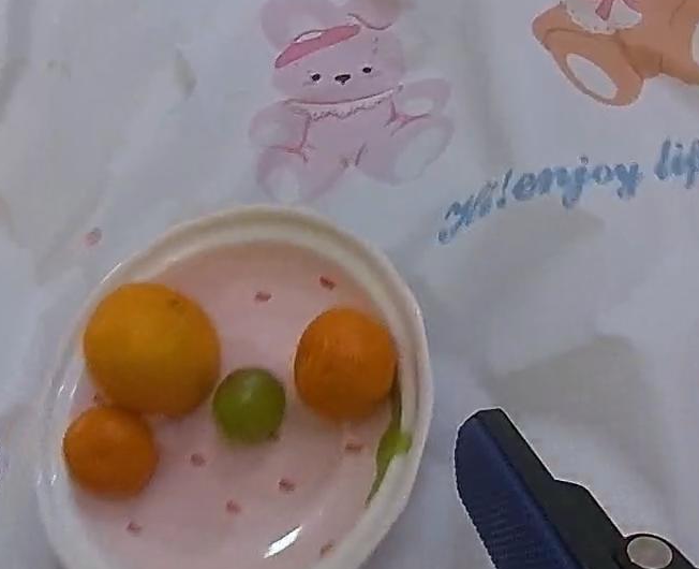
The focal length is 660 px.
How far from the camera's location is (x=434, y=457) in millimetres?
253

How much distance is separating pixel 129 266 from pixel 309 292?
9.6 centimetres

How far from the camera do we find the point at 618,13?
0.952ft

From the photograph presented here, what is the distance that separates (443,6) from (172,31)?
0.19 m

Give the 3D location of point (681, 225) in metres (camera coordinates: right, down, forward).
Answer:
(0.136, -0.021, 0.243)

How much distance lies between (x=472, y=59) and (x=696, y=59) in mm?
113

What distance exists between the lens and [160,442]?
302 millimetres

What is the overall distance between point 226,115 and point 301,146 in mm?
55

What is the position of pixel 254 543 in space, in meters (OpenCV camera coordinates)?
(-0.037, 0.110, 0.264)

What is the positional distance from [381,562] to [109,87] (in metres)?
0.34

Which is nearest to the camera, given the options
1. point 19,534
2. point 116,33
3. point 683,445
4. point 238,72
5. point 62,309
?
point 683,445

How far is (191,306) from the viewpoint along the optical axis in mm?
293

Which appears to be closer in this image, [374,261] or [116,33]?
[374,261]

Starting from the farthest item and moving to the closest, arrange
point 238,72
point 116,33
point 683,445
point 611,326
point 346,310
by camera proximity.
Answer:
point 116,33 → point 238,72 → point 346,310 → point 611,326 → point 683,445

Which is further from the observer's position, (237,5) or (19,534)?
(237,5)

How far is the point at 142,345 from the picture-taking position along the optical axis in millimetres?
273

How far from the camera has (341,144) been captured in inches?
13.10

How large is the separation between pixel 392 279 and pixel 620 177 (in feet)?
0.34

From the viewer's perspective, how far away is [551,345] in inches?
9.50

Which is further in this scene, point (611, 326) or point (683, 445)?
point (611, 326)

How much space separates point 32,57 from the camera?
45.4cm

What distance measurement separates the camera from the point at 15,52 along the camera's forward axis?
44.6 centimetres

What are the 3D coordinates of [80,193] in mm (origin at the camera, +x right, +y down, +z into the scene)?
(-164, -55, 379)
